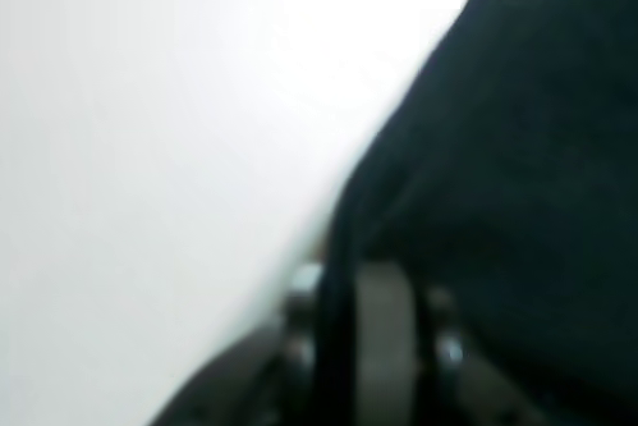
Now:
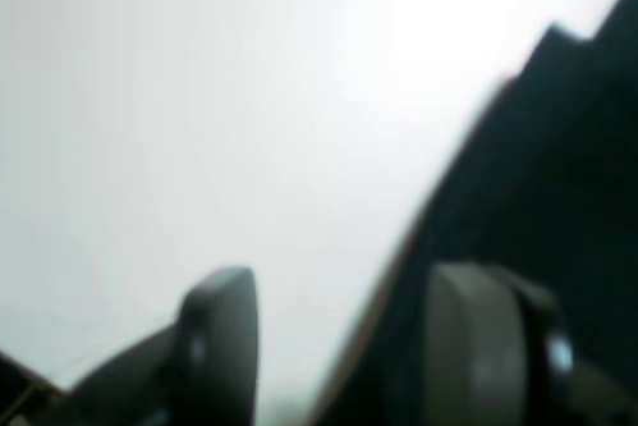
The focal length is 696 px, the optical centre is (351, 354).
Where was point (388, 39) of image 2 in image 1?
[238, 92]
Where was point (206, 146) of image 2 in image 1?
[57, 217]
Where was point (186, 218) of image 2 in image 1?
[42, 293]
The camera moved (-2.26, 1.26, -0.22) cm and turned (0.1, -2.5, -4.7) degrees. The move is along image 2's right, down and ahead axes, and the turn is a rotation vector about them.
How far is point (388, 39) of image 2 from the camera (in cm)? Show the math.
In image 1: (238, 92)
Lens distortion: small
Without the rotation = (238, 92) rotated by (-0.1, 2.5, 4.7) degrees = (291, 88)
Disparity in x = 291 - 388 = -97 px
Pixels from centre = 291 - 351 = -60 px
Depth = (focal length * move right - pixels from centre * move ahead) / disparity = (696 * (-2.26) - (-60) * (-0.22)) / (-97) = (-1572.96 - 13.2) / (-97) = -1586.16 / (-97) = 16.4 cm
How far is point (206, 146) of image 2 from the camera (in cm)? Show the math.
In image 1: (57, 217)
Lens distortion: small
Without the rotation = (57, 217) rotated by (-0.1, 2.5, 4.7) degrees = (104, 199)
Disparity in x = 104 - 206 = -102 px
Pixels from centre = 104 - 351 = -247 px
Depth = (focal length * move right - pixels from centre * move ahead) / disparity = (696 * (-2.26) - (-247) * (-0.22)) / (-102) = (-1572.96 - 54.34) / (-102) = -1627.3 / (-102) = 16.0 cm
